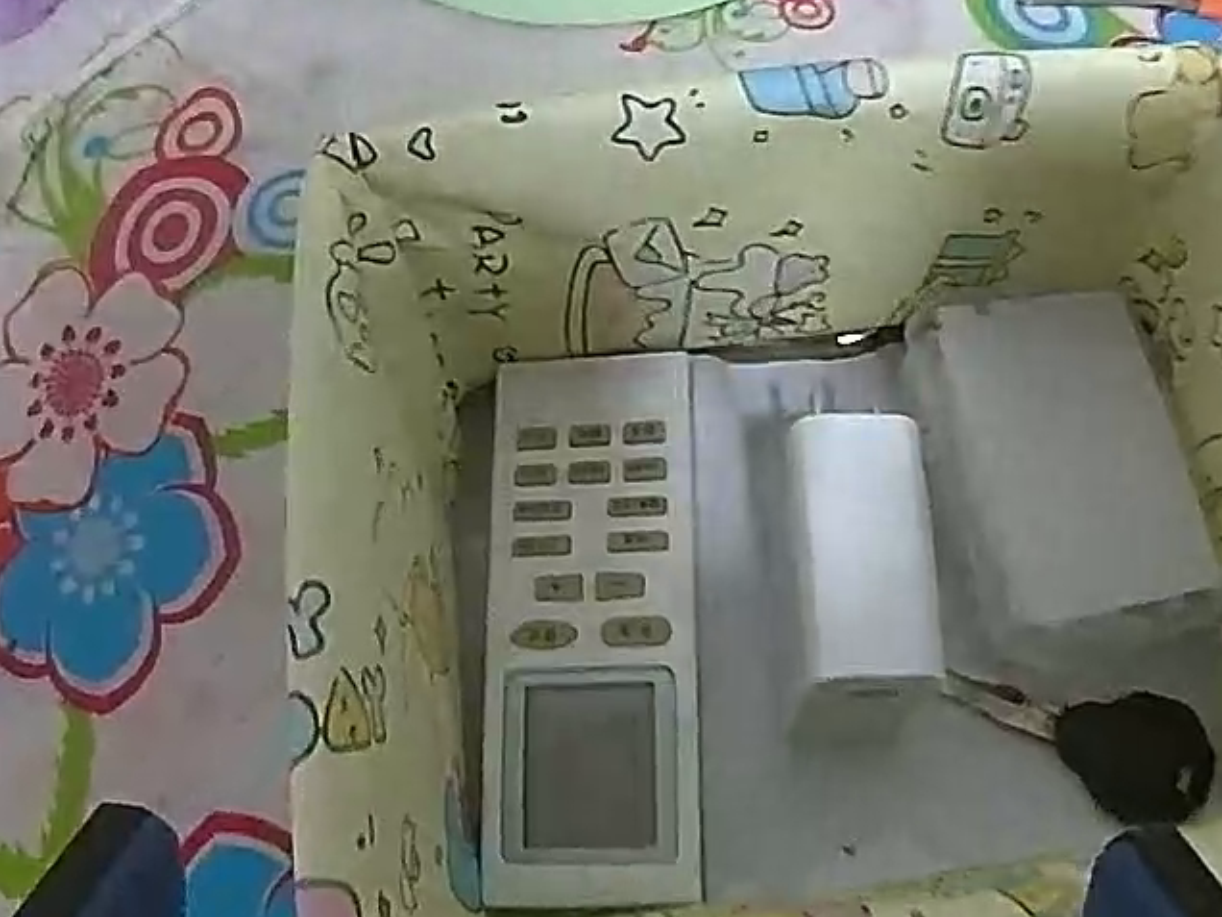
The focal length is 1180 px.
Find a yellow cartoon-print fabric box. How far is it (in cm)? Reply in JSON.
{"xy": [809, 223], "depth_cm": 23.5}
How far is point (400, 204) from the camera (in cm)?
22.0
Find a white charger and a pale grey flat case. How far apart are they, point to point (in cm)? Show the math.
White charger: at (869, 573), depth ≈ 22.0 cm
Pale grey flat case: at (1069, 473), depth ≈ 23.9 cm
Gap in the image plane ≈ 5.2 cm
Depth gap = 23.9 − 22.0 = 1.9 cm
Straight-line distance = √(gap in the image plane² + depth gap²) = √(5.2² + 1.9²) = 5.5 cm
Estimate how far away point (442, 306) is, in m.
0.249
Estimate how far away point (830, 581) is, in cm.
21.9
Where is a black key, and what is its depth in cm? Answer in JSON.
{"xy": [1138, 754], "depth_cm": 23.9}
